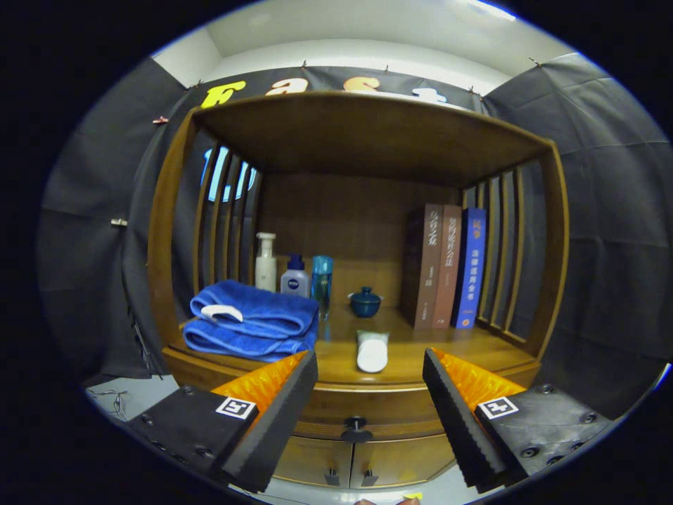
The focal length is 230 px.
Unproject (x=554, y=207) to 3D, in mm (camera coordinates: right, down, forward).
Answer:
(301, -81, 207)

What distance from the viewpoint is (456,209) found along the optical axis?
380 millimetres

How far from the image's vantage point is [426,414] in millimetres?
210

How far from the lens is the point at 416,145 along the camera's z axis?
1.080ft

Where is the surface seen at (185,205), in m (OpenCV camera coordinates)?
(-0.704, -0.248, 0.869)

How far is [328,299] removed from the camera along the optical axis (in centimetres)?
44.3

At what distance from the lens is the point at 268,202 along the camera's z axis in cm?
56.9

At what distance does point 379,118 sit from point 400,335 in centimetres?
39.3

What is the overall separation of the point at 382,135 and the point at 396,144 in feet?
0.14

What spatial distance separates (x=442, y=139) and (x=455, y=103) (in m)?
1.10

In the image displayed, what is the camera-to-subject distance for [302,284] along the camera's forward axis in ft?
1.50

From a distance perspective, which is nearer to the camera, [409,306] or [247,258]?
[409,306]

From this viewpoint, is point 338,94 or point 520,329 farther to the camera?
point 520,329

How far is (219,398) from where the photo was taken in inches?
2.61

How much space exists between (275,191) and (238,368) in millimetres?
481

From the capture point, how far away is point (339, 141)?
35.0cm

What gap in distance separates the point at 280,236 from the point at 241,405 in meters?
0.53

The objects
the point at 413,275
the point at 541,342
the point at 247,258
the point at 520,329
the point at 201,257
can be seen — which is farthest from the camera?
the point at 520,329

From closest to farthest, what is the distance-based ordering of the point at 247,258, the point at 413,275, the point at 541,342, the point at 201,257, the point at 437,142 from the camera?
1. the point at 541,342
2. the point at 437,142
3. the point at 201,257
4. the point at 413,275
5. the point at 247,258

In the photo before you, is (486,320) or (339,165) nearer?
(486,320)

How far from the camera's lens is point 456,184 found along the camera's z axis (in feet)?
1.67

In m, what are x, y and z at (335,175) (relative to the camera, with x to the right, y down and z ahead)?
(-0.008, -0.225, 0.560)

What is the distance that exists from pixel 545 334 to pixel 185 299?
1.25 meters
